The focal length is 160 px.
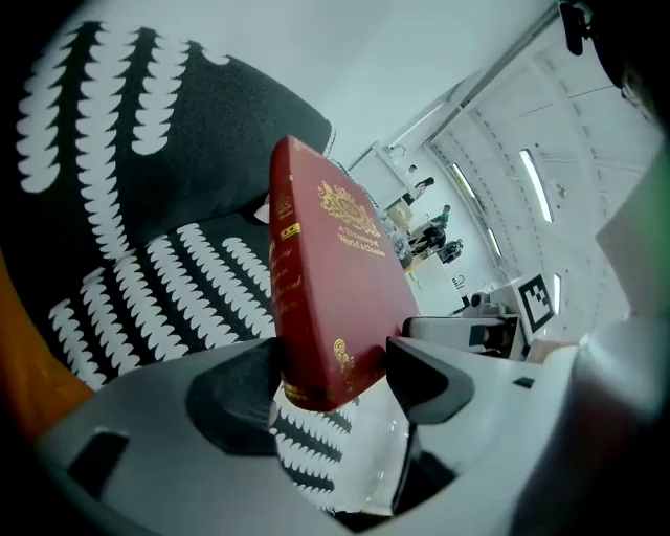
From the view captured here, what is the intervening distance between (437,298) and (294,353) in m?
3.437

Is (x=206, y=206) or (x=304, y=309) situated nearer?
(x=304, y=309)

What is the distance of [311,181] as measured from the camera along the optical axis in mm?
111

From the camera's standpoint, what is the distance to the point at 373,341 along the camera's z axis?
0.094 m

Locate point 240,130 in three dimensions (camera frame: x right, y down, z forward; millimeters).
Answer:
(-160, -229, 196)

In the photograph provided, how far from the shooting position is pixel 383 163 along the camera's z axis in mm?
1131

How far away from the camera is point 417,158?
3995 mm

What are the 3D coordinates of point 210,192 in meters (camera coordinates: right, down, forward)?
(-0.226, -0.132, 0.231)

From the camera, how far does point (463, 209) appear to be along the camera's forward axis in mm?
4132

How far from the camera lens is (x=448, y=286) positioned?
104.46 inches

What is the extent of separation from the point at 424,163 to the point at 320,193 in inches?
223.89

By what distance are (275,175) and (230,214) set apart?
0.996 feet

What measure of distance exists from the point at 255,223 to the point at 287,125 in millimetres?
249

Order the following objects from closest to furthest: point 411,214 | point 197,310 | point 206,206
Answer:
1. point 197,310
2. point 206,206
3. point 411,214

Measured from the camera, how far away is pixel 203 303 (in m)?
0.195

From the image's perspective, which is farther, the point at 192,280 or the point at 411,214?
the point at 411,214

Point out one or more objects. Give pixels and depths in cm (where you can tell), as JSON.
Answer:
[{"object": "patterned seat", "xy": [179, 282]}, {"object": "book", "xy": [325, 271], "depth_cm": 9.1}]

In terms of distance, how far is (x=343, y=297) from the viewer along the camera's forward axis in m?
0.094
